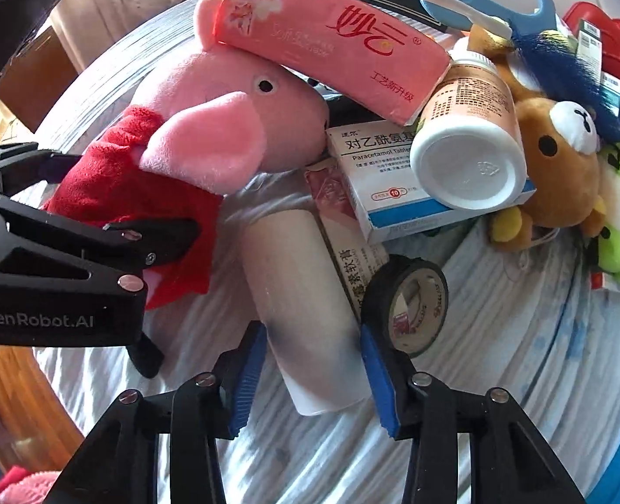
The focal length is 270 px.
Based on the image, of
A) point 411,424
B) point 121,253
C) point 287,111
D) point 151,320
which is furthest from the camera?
point 151,320

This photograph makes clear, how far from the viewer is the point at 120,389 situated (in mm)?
133

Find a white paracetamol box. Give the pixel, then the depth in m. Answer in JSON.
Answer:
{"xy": [380, 177], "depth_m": 0.122}

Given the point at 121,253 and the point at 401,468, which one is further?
the point at 401,468

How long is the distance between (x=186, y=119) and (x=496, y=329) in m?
0.218

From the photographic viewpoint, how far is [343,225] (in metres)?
0.140

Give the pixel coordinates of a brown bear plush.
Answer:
[555, 169]

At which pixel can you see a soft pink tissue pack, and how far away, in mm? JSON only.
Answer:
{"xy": [332, 42], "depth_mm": 83}

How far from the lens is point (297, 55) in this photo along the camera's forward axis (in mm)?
91

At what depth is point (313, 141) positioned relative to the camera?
132 millimetres

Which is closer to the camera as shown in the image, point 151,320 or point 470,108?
point 470,108

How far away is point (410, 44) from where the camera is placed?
76 mm

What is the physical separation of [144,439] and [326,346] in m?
0.085

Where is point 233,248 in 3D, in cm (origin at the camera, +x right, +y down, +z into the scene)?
(-4.7, -0.2, 16.3)

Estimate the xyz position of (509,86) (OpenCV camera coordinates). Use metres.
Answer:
(0.154, -0.129, 0.134)

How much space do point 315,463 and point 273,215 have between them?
149 mm

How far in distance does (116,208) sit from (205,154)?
0.157ft

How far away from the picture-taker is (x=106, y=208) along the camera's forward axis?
0.089 metres

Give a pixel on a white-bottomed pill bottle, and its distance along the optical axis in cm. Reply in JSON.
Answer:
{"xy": [468, 151], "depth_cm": 8.0}

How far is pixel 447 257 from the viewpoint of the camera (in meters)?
0.167

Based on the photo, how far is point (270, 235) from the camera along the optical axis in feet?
0.428
